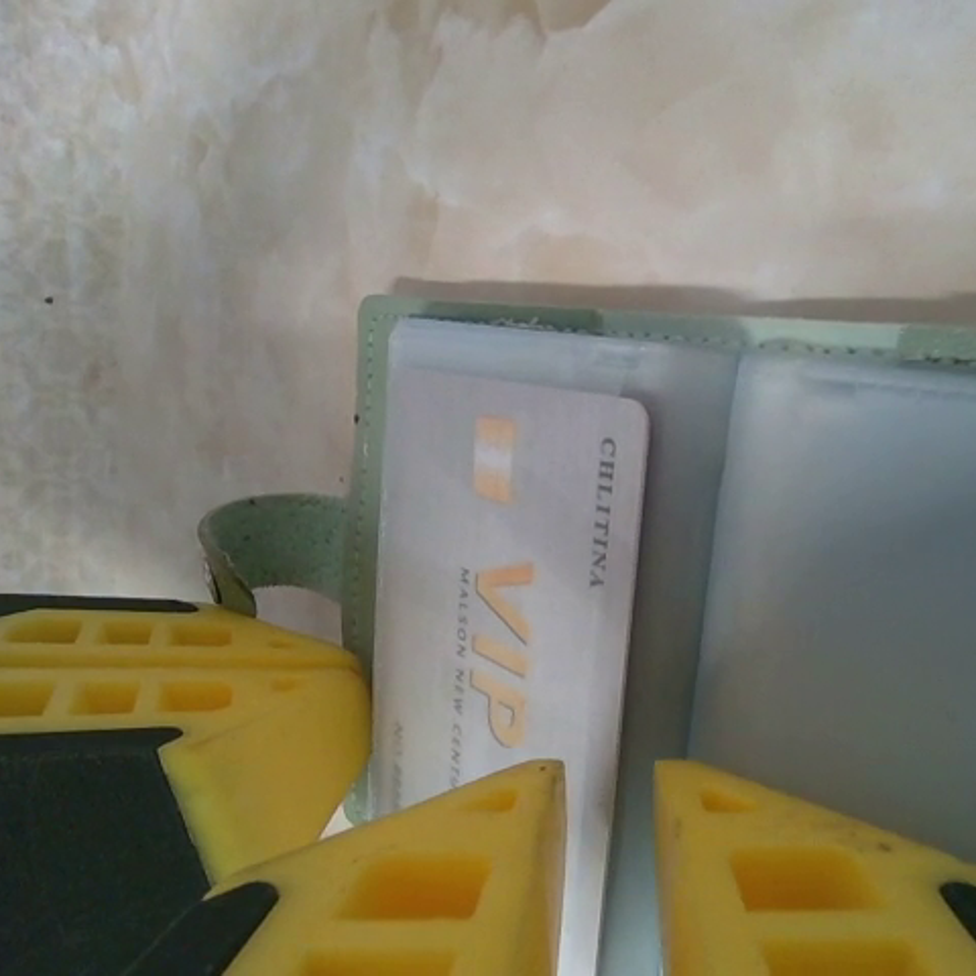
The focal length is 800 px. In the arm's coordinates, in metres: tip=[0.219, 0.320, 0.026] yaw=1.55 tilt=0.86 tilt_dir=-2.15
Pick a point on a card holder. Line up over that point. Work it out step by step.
Card holder: at (968, 547)
Where the gripper would land: (640, 786)
Offset right in the picture ≈ 0.036 m
Offset up in the picture ≈ 0.031 m
Picture right, in the arm's axes = (cos(yaw), sin(yaw)) = (cos(1.55), sin(1.55)) = (0.021, 1.000)
Picture up, in the arm's axes = (-sin(yaw), cos(yaw)) = (-1.000, 0.021)
Move = offset right × picture right + offset up × picture up = 0.036 × (0.021, 1.000) + 0.031 × (-1.000, 0.021) = (-0.030, 0.037) m
New position = tip + move = (0.219, 0.320) + (-0.030, 0.037) = (0.189, 0.357) m
Distance to move = √((-0.030)² + 0.037²) = 0.048 m
Already lined up (within 0.02 m)? 0.048 ≥ 0.02, so no
